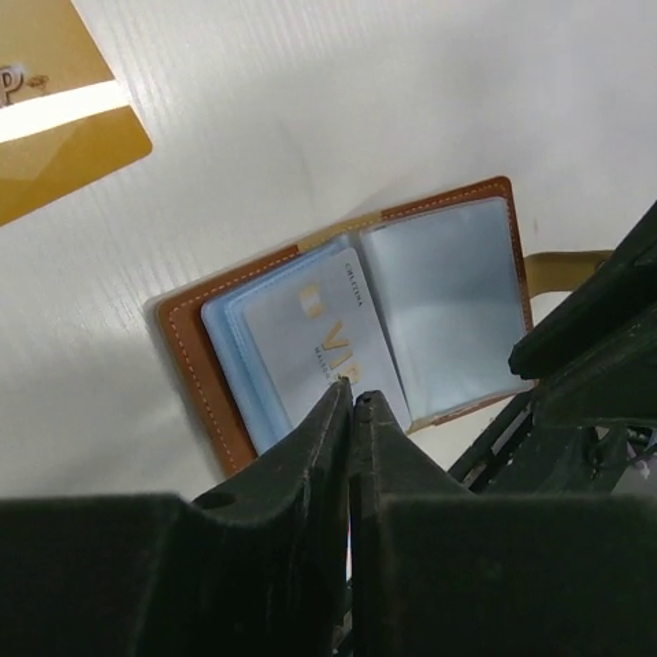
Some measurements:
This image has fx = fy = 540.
the gold card marked VIP depth value:
0.139 meters.
required lateral move for the gold card marked VIP:
Left.
